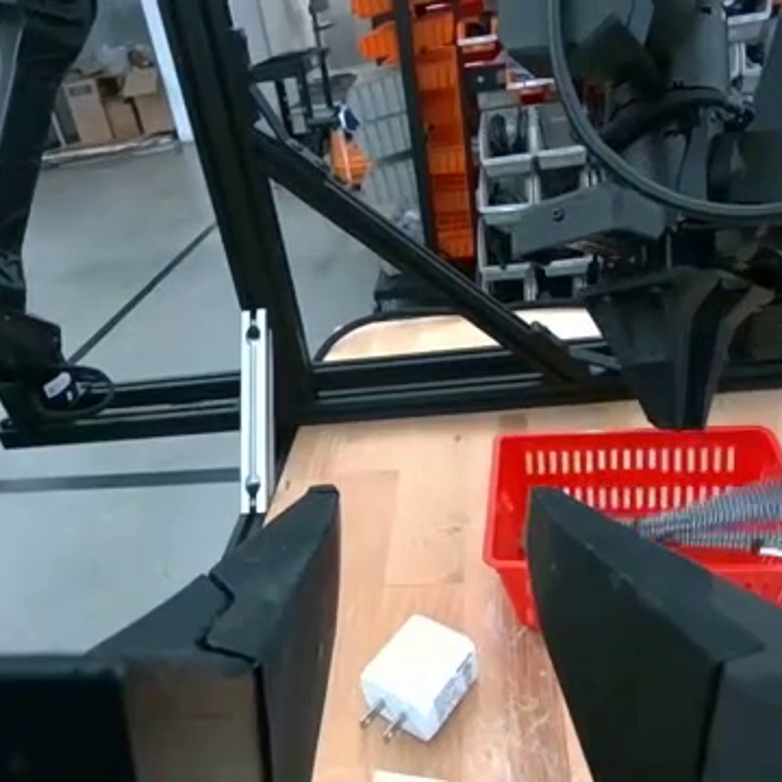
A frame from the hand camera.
Grasp planning: width of the small white block? In centimeters, please. Number only.
4.2

What's the distance to the small white block from the camera position? In centimeters, please. Number only.
32.7

